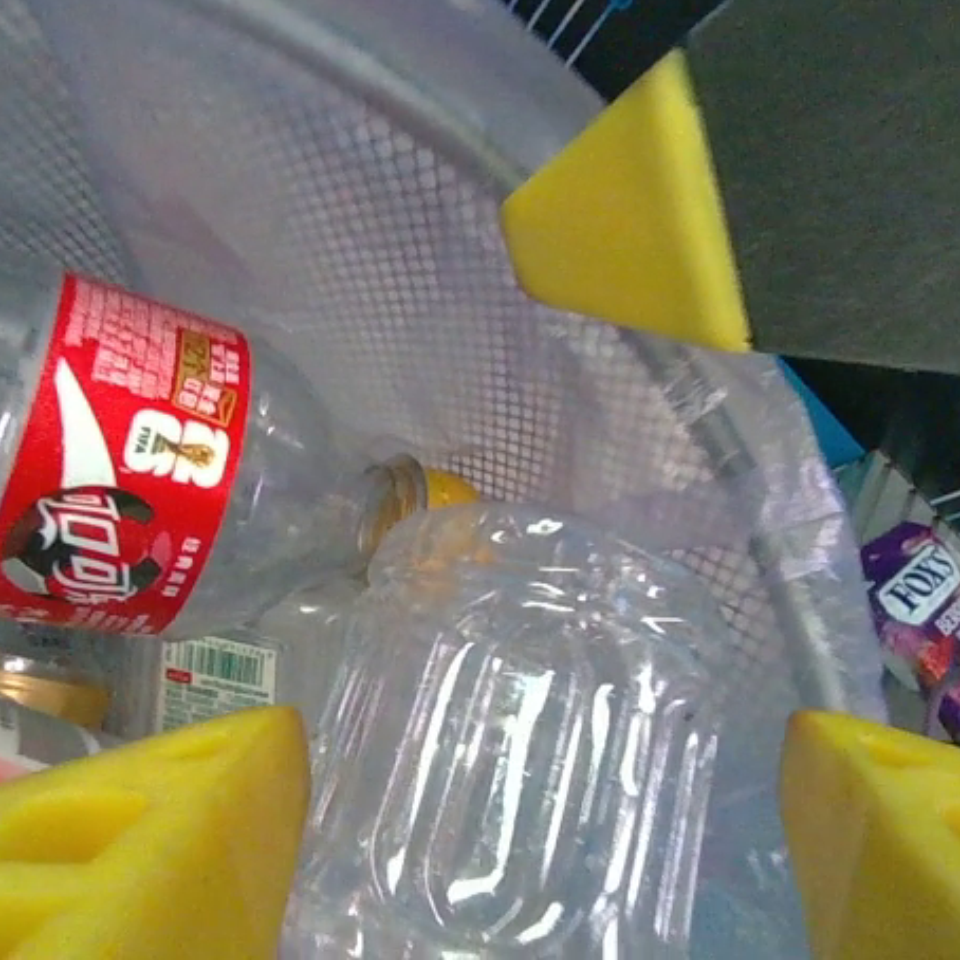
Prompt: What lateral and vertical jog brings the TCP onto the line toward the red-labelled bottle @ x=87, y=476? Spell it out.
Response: Sixty-seven millimetres left, fifteen millimetres up.

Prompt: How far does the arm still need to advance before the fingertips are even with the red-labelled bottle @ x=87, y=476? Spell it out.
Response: Thirty-seven millimetres.

